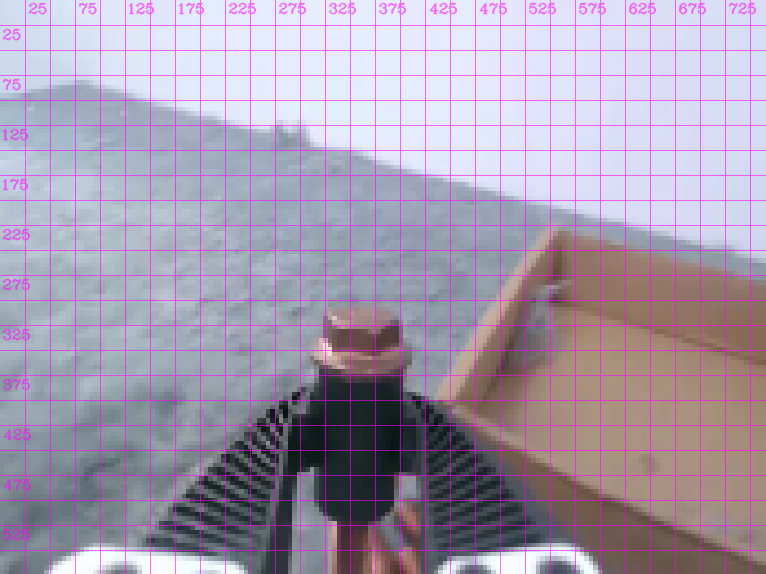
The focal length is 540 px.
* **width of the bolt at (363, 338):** 1.9 cm
